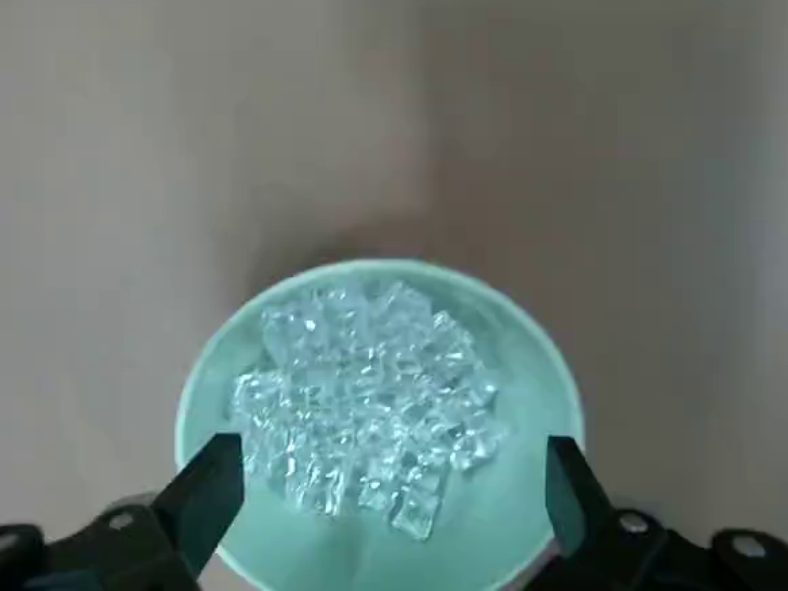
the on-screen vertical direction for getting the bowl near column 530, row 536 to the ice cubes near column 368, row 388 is up
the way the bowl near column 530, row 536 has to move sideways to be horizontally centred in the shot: left.
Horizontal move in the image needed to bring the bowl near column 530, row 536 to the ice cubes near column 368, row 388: left.
